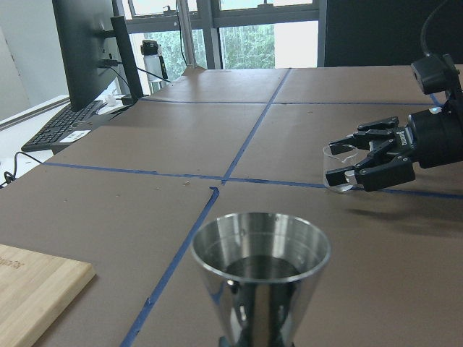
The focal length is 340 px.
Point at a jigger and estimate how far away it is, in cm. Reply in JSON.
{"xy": [261, 260], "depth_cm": 21.2}
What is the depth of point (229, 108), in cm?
89.0
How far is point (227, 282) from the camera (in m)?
0.170
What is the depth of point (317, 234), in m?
0.206
